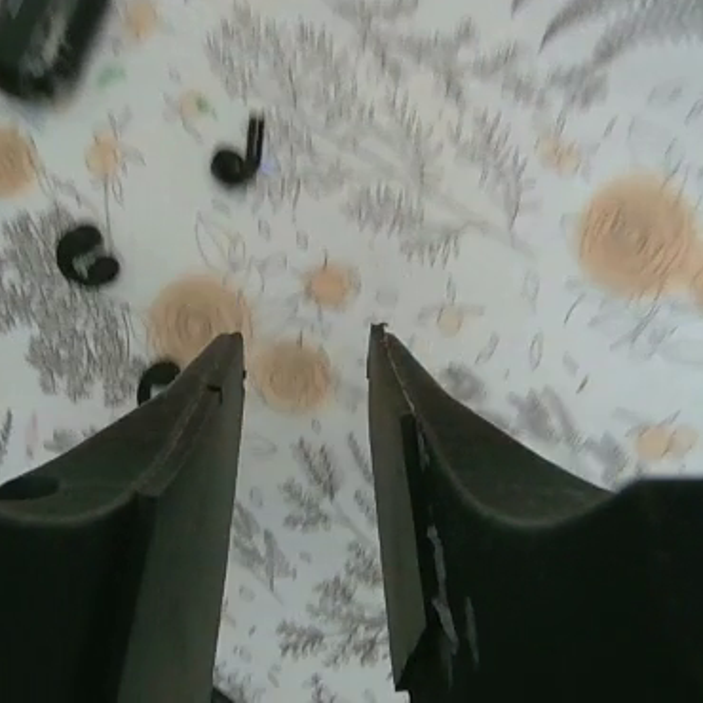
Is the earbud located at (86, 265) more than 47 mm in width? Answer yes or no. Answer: no
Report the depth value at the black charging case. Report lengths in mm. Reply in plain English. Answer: The black charging case sits about 278 mm away.
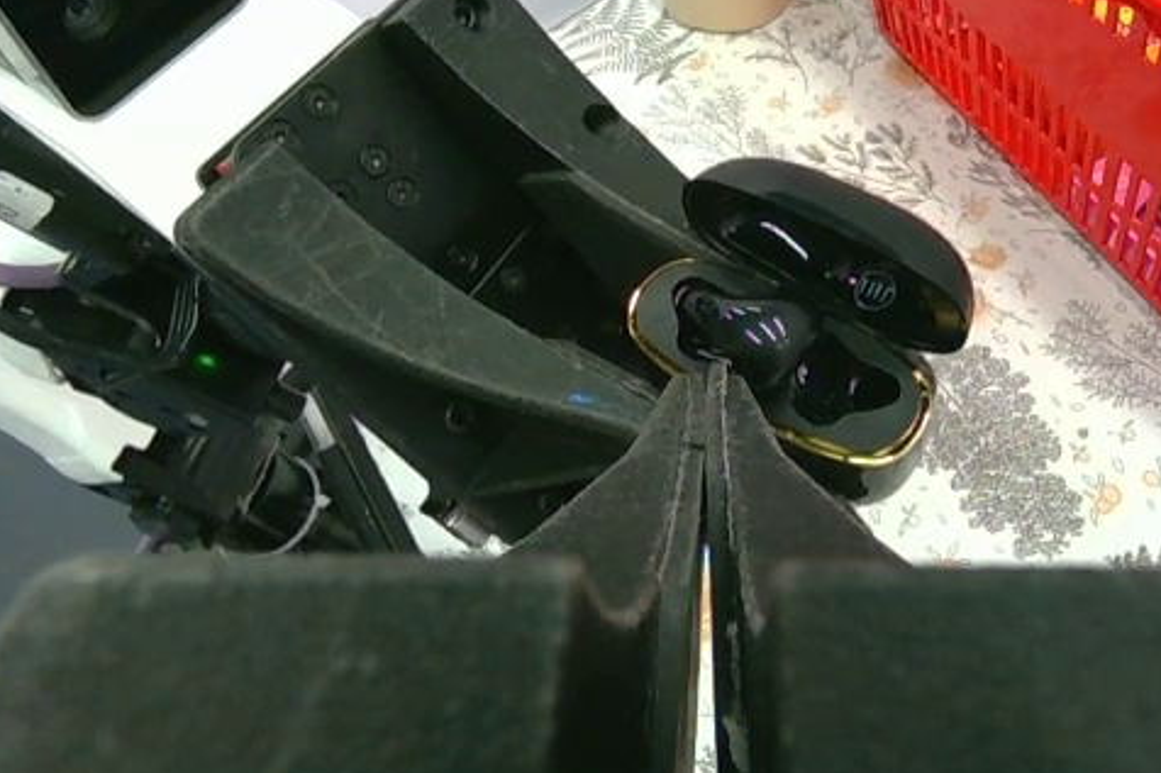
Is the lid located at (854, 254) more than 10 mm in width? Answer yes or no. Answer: yes
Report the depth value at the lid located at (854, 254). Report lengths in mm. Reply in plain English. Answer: The lid located at (854, 254) sits about 151 mm away.
